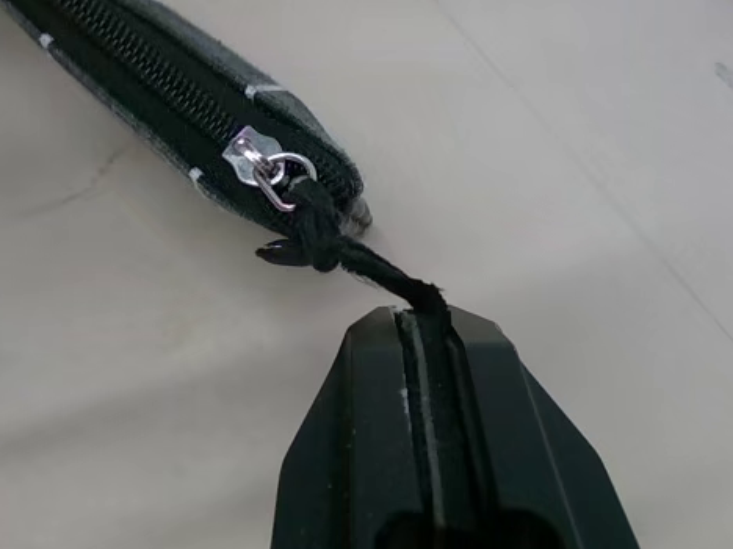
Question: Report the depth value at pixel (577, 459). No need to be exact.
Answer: It's roughly 65 mm from the lens.

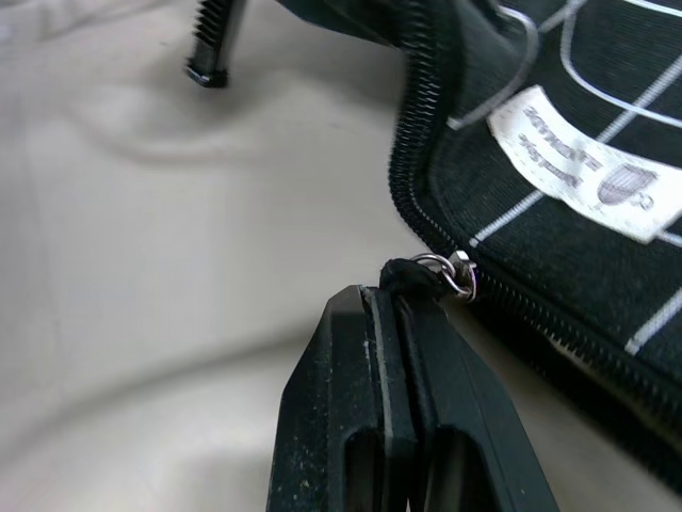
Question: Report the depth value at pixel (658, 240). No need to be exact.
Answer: It's roughly 88 mm from the lens.

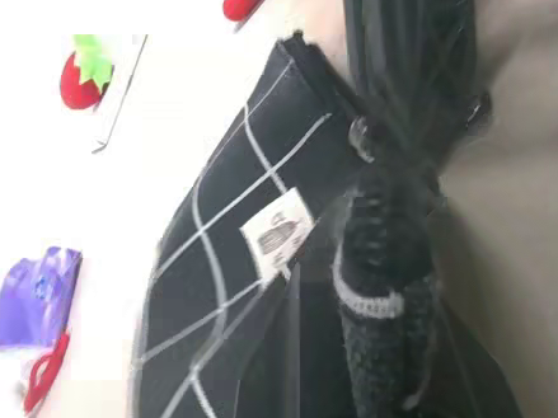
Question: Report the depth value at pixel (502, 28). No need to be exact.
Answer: It's roughly 123 mm from the lens.

